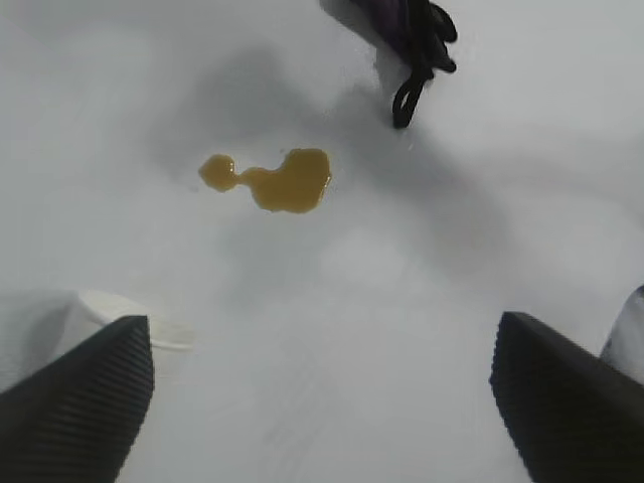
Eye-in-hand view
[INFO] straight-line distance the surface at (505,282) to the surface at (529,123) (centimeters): 13
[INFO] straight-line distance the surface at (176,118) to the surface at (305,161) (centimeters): 9
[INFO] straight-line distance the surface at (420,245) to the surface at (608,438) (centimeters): 32
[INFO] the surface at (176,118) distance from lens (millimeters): 343
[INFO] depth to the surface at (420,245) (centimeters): 39
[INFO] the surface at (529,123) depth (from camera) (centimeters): 43
